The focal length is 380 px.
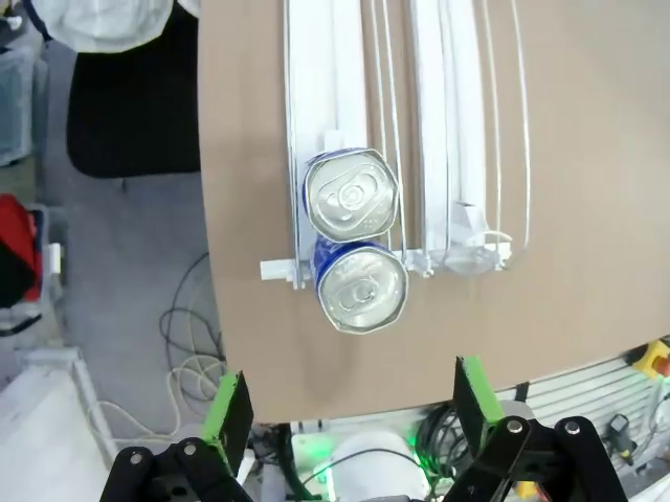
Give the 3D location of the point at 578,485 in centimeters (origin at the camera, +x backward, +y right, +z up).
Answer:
(-7.1, 5.9, -5.4)

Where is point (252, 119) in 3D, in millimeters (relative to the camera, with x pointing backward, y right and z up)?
(-306, -78, 131)

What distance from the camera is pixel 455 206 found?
12.82 inches

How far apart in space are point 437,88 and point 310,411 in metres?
0.348

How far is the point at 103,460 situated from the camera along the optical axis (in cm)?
129.2

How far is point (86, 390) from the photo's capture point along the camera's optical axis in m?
1.249

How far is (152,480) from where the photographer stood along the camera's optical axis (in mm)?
83

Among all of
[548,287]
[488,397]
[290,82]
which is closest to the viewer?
[488,397]

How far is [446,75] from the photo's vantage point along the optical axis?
1.028 feet

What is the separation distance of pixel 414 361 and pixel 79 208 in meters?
1.301

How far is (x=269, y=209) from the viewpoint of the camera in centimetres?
32.7

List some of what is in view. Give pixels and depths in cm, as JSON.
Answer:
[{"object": "dispenser", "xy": [340, 95], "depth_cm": 30.5}]

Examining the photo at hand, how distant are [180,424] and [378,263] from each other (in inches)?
58.36

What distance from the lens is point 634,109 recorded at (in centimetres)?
35.1

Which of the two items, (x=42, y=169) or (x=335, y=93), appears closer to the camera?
(x=335, y=93)

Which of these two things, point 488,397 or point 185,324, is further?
point 185,324

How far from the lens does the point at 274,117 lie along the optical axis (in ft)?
1.011

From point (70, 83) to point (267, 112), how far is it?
4.251 feet
